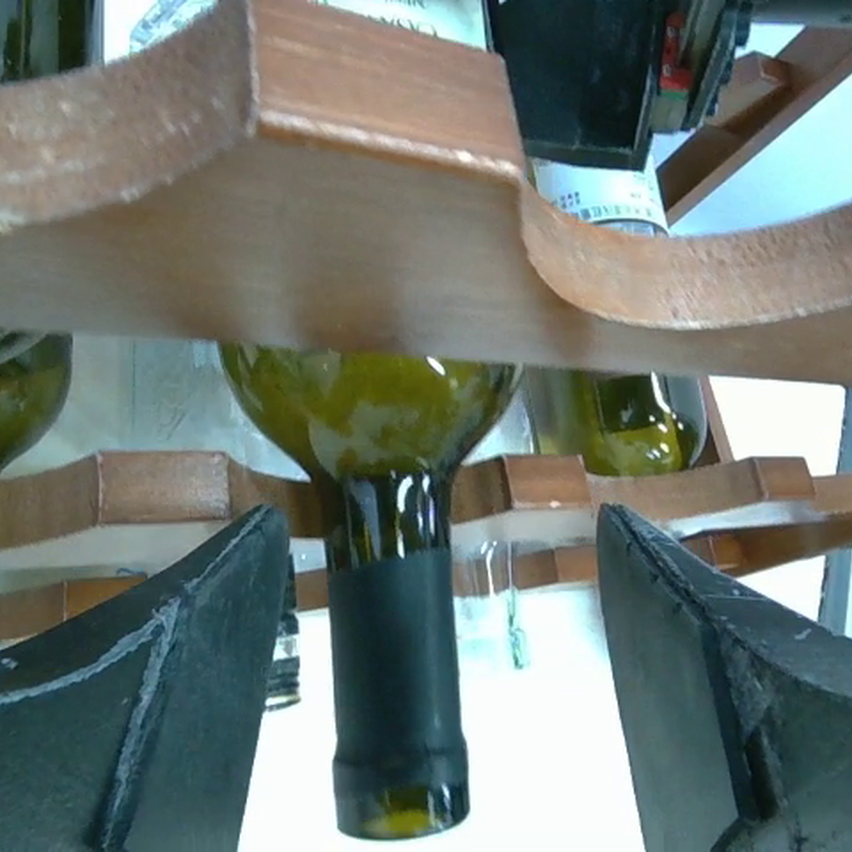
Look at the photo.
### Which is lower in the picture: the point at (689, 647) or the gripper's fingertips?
the point at (689, 647)

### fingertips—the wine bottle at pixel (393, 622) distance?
0.021 metres

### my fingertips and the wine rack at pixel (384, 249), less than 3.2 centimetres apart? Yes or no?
no

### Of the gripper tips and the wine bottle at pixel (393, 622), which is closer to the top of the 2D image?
the gripper tips

